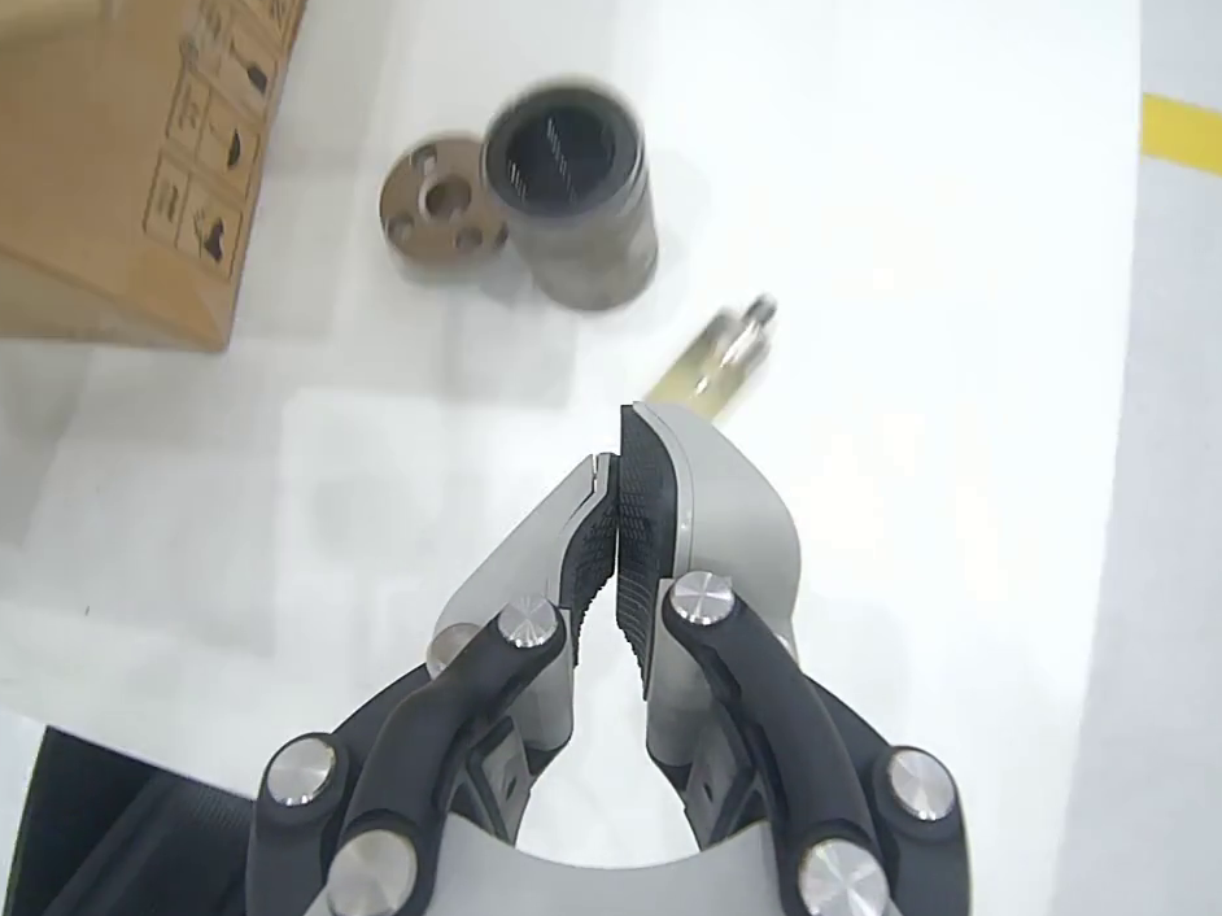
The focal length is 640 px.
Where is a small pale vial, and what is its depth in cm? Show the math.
Location: (720, 350)
Edge pixels: (694, 338), (747, 382)
Span in the image = √((747 − 694)² + (382 − 338)²) = 69 px
True span ≈ 2.6 cm
Distance = focal length × true span / span in the image = 640 × 2.6 / 69 = 24.1 cm
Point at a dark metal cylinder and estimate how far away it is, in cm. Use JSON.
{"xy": [572, 206], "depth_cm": 19.2}
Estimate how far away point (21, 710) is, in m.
0.273
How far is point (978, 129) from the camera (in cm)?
25.0
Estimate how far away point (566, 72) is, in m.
0.281
